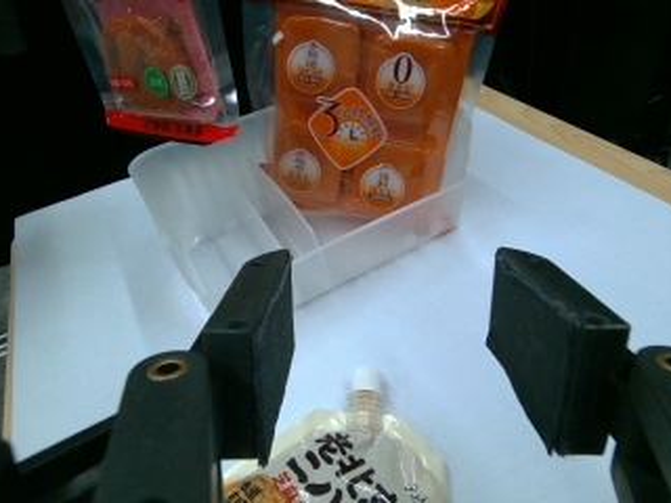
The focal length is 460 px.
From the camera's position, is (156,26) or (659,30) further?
(659,30)

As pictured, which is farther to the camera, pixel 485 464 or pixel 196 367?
pixel 485 464

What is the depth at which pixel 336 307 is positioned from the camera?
0.34 m

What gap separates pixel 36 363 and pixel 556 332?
1.215 feet

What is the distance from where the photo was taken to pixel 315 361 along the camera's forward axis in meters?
0.30

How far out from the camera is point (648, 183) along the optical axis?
0.41 meters

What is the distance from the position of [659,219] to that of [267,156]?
325mm

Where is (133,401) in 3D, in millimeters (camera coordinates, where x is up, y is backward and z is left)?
(-20, -61, 27)

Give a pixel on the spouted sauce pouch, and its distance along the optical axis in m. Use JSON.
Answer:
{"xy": [355, 462], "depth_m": 0.236}

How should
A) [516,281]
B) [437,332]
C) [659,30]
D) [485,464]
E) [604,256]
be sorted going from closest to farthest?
[516,281] → [485,464] → [437,332] → [604,256] → [659,30]

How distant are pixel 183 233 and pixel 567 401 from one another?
0.37m

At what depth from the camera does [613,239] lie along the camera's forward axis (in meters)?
0.35

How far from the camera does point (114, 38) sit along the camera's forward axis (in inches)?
11.00

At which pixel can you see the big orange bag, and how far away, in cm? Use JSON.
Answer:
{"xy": [365, 116], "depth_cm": 34.3}

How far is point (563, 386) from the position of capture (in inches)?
2.85

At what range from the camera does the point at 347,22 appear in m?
0.32

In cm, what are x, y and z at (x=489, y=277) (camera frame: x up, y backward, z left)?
(-1.9, -33.5, -11.5)

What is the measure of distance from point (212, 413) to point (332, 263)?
0.26 metres

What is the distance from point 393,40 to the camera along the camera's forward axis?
0.32 m
